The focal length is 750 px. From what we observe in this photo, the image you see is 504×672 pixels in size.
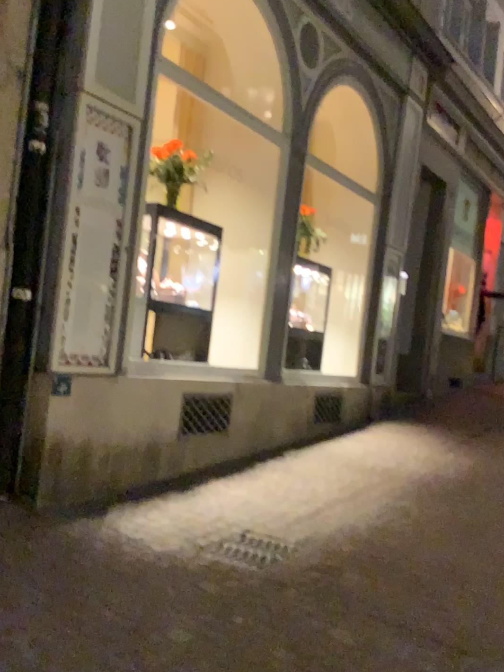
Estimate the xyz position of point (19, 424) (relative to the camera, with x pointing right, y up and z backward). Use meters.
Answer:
(-1.32, -0.50, -4.28)

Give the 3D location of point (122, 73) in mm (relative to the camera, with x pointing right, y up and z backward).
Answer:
(-772, 1568, -4494)

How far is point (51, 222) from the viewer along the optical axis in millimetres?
4265

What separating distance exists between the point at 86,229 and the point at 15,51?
1.05 meters

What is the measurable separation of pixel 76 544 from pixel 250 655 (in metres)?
1.22

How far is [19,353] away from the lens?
14.1ft

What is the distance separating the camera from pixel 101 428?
4.67 m

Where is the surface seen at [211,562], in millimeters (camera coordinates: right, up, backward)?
(-191, -1063, -3512)

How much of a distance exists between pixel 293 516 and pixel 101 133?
256 centimetres

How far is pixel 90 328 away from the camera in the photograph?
181 inches

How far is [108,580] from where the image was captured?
3116 mm

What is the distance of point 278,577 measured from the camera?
3.41m

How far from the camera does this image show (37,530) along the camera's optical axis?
11.9 feet

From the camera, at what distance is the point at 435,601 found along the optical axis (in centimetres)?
330

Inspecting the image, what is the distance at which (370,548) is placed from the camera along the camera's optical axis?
3.95 meters
